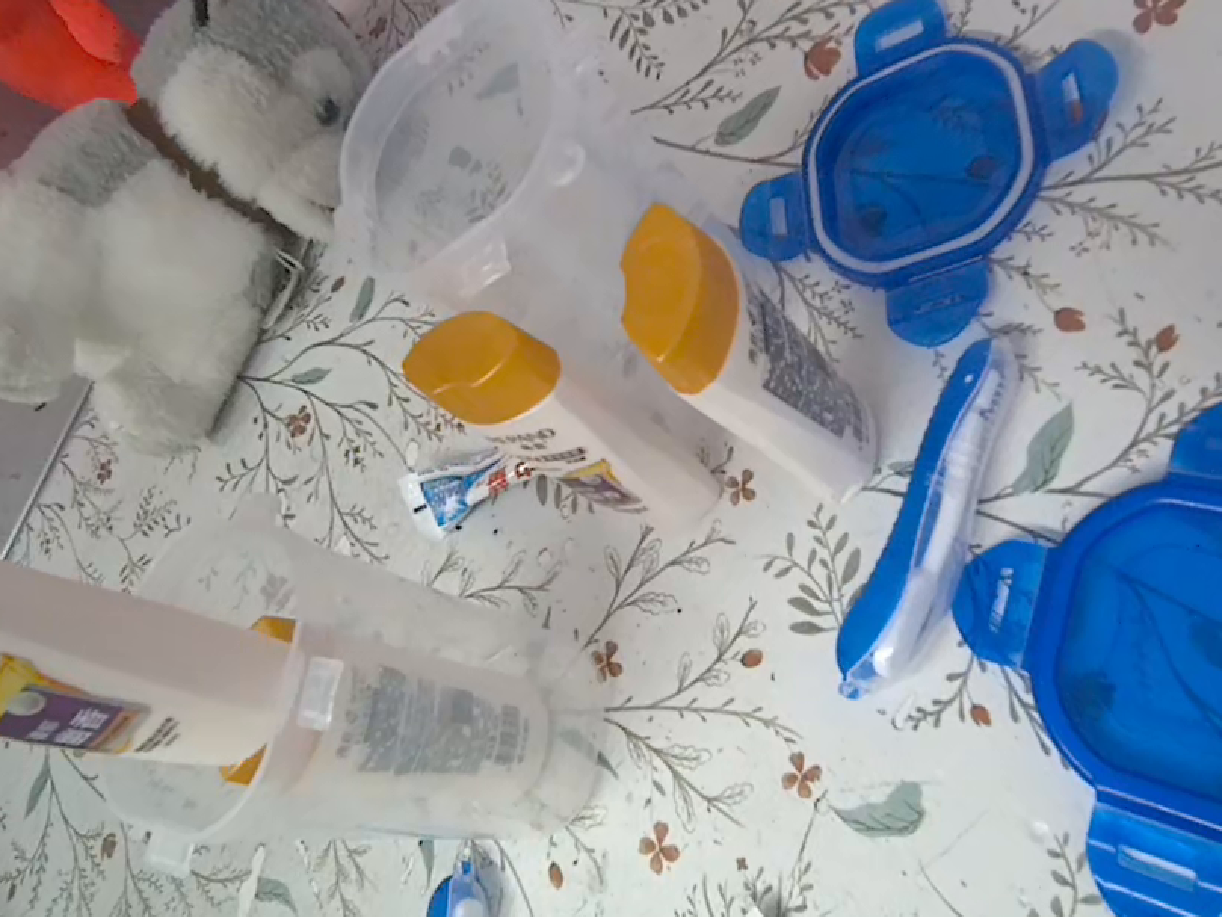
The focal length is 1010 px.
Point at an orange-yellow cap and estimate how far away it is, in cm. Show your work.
Location: (680, 278)
Edge pixels: (621, 264), (734, 339)
Span in pixels = √((734 − 621)² + (339 − 264)²) = 136 px
True span ≈ 3.2 cm
Distance = focal length × true span / span in pixels = 1010 × 3.2 / 136 = 23.8 cm
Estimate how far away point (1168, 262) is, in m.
0.300
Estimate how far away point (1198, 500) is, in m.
0.270
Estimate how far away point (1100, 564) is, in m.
0.281
